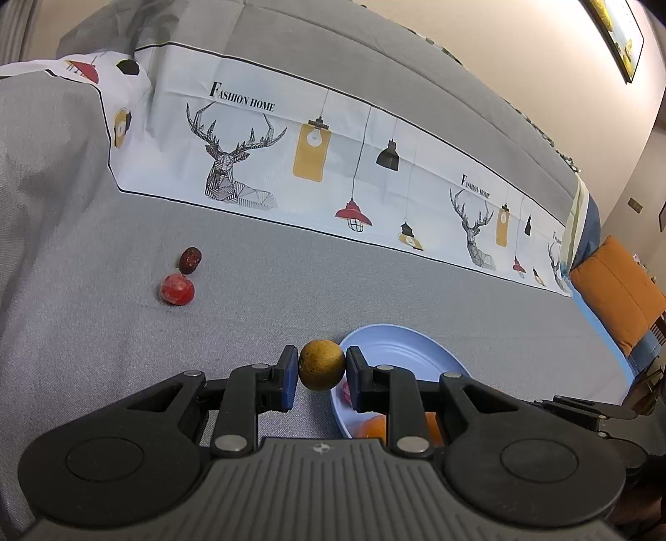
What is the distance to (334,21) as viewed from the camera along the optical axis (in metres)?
0.47

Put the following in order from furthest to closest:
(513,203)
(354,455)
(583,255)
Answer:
(583,255) → (513,203) → (354,455)

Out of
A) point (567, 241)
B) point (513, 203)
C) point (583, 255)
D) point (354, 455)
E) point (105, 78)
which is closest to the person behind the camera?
point (354, 455)

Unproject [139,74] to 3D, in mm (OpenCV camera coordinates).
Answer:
(-327, -359, 383)

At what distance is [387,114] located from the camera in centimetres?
59.3

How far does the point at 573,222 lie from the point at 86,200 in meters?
1.61

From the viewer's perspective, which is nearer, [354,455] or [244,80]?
[354,455]

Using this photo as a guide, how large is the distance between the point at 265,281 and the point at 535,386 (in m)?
0.48

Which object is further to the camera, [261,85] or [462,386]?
[261,85]

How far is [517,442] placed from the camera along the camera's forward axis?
0.176 ft

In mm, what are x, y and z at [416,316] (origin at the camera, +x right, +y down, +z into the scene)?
(135, 57, 442)

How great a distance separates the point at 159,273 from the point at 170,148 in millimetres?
291

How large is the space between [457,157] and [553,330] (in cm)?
52.0

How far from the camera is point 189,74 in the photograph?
42.4 cm

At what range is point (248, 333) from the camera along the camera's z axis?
299 millimetres

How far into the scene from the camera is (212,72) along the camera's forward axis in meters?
0.44

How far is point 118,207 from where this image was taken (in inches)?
13.39

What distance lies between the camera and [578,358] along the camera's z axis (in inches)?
23.49

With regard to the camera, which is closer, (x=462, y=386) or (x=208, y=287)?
(x=462, y=386)

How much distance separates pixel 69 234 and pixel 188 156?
10.81 inches

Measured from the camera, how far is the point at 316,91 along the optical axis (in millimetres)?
528

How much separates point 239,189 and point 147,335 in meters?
0.33

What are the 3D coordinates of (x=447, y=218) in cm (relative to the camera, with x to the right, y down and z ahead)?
(30.4, -14.9, 71.8)
